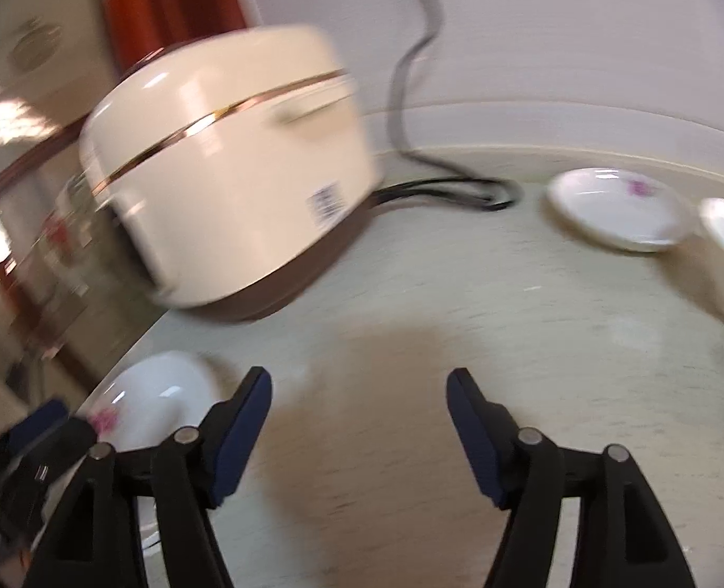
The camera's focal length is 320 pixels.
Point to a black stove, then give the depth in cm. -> I can't spot any black stove.
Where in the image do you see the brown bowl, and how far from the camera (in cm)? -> This image doesn't seem to have a brown bowl in it.
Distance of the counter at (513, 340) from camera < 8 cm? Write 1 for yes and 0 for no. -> 0
